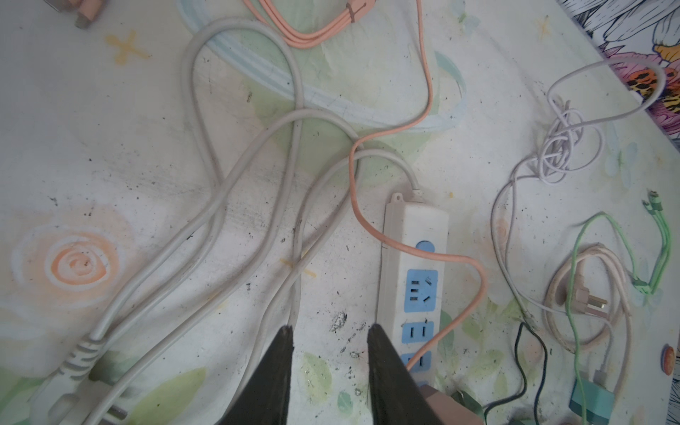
The depth at the power strip at pixel 416,228 is 8.1 inches.
In the photo, the power strip at pixel 416,228 is found to the right of the gripper.
